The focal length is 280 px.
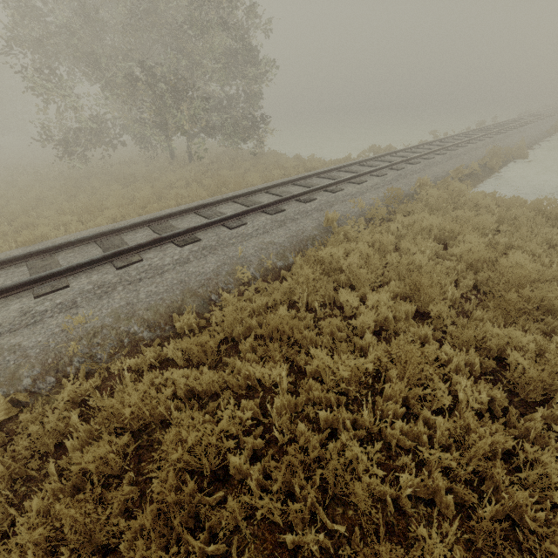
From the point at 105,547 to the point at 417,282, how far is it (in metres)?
5.25

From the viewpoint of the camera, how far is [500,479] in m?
2.63

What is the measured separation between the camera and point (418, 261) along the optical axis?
5.76m

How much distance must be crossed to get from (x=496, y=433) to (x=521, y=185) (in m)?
13.1

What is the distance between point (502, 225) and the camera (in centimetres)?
765

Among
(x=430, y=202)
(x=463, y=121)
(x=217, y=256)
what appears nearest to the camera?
(x=217, y=256)

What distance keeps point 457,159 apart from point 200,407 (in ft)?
52.3

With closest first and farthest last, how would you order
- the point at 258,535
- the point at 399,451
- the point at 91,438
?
the point at 258,535 < the point at 399,451 < the point at 91,438

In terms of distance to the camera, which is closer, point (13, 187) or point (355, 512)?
point (355, 512)

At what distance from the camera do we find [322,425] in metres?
3.38

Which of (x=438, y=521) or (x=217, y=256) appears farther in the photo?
(x=217, y=256)

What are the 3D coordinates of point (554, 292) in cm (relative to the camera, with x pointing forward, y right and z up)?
(434, 428, -21)

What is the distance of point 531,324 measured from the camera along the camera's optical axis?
4336mm

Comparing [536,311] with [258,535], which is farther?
[536,311]

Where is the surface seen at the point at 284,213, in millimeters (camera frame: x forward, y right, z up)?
(8109, 165, 1913)

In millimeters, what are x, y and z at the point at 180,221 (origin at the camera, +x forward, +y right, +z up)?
(8055, -2832, 1674)

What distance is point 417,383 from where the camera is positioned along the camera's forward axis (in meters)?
3.62

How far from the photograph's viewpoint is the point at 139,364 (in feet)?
14.2

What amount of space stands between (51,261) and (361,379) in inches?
270

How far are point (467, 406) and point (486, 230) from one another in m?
5.16

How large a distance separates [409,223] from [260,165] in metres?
9.59

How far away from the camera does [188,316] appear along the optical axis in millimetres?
4840
